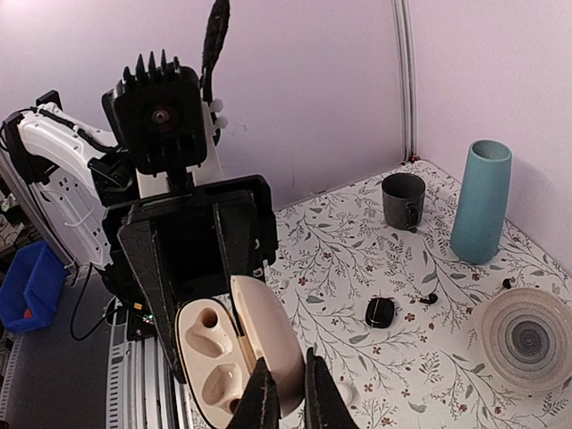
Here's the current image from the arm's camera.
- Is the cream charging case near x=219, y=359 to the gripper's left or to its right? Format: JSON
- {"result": "left"}
